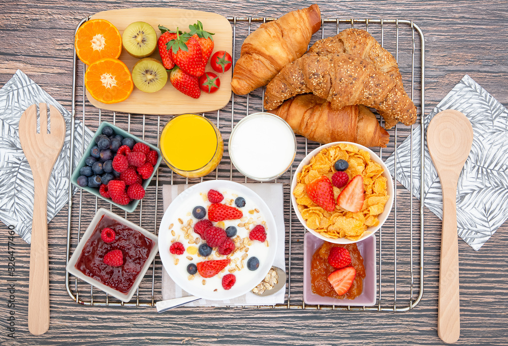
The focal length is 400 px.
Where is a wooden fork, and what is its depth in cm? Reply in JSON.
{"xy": [41, 172], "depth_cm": 53.5}
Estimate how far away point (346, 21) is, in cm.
53.4
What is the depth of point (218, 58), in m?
0.51
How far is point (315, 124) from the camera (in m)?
0.50
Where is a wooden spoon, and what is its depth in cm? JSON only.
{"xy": [449, 170], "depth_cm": 53.3}
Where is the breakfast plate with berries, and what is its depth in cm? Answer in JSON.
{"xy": [217, 239], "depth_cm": 45.6}
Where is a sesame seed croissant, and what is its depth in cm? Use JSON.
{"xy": [341, 85], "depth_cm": 46.1}
